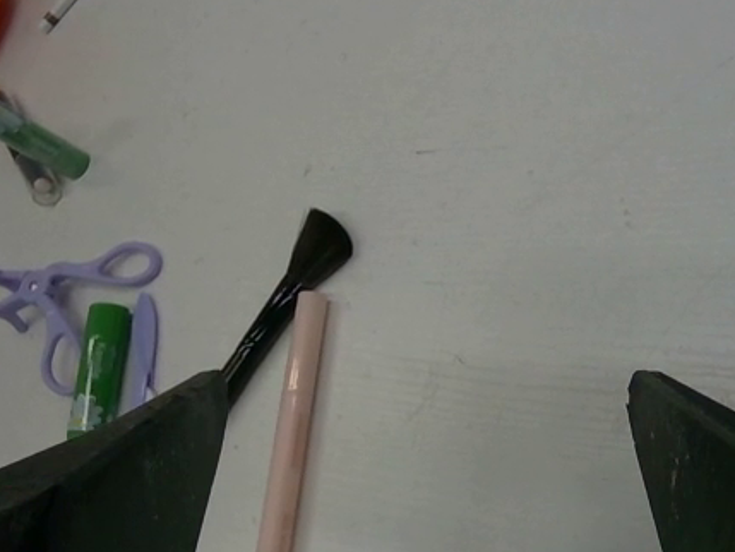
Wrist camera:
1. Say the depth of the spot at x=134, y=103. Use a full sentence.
Seen from the camera, the spot at x=134, y=103 lies at a depth of 41.6 centimetres.
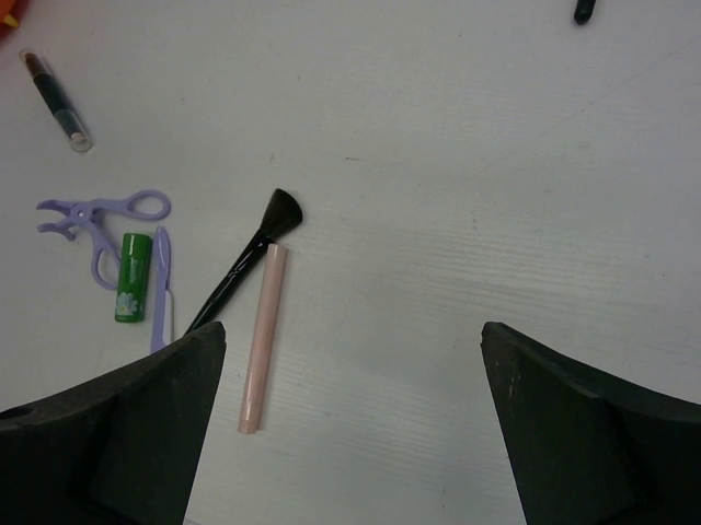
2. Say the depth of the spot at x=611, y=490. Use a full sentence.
Seen from the camera, the spot at x=611, y=490 lies at a depth of 7.4 centimetres.
